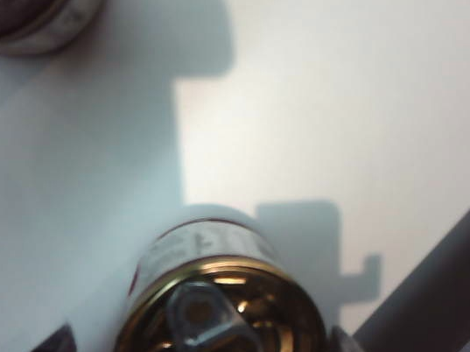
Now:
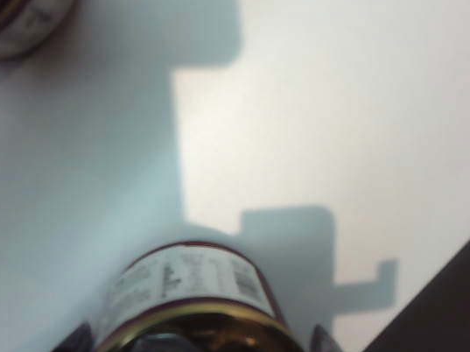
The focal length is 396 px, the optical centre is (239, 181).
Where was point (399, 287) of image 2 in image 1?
[383, 279]
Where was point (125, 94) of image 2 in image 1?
[141, 90]
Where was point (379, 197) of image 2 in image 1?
[368, 193]
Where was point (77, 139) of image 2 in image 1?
[97, 129]
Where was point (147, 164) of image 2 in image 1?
[158, 154]
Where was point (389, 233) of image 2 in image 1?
[376, 227]
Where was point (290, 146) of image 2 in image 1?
[287, 143]
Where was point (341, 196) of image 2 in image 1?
[333, 191]
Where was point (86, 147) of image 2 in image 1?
[104, 137]
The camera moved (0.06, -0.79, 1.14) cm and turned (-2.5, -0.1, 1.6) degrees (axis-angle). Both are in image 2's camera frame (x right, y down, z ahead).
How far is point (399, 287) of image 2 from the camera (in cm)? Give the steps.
Same point in image 1: (383, 279)
Lens distortion: small
Corrected for the turn = (383, 279) rotated by (2.5, 0.1, -1.6) degrees = (385, 257)
Parallax in y = 257 - 287 = -30 px
Pixels from centre = 257 - 181 = 76 px
Depth = (focal length · move down - pixels from centre · move ahead) / parallax = (396 · (-0.79) - 76 · 1.14) / (-30) = (-312.84 - 86.64) / (-30) = -399.48 / (-30) = 13.3 cm
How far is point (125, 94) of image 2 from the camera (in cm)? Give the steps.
Same point in image 1: (141, 90)
Lens distortion: small
Corrected for the turn = (141, 90) rotated by (2.5, 0.1, -1.6) degrees = (138, 74)
Parallax in y = 74 - 94 = -20 px
Pixels from centre = 74 - 181 = -107 px
Depth = (focal length · move down - pixels from centre · move ahead) / parallax = (396 · (-0.79) - (-107) · 1.14) / (-20) = (-312.84 - (-121.98)) / (-20) = -190.86 / (-20) = 9.5 cm
